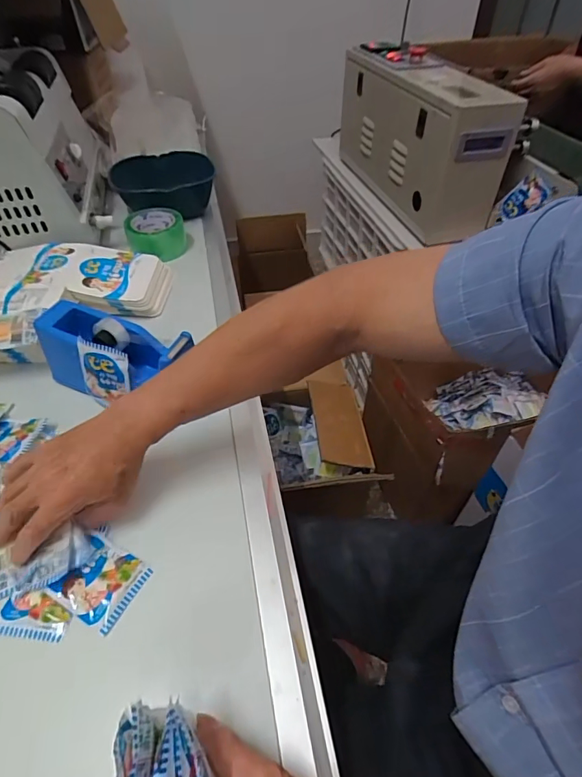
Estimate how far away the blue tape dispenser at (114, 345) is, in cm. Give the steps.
Edges: (36, 319), (180, 357)
Physical size ~ 18.4 cm
Size in the image = sqrt((180 - 36)**2 + (357 - 319)**2) = 149 px
Focal length ~ 430 px
Distance from the camera = focal length * physical size / size in the image = 430 * 18.4 / 149 = 53.1 cm
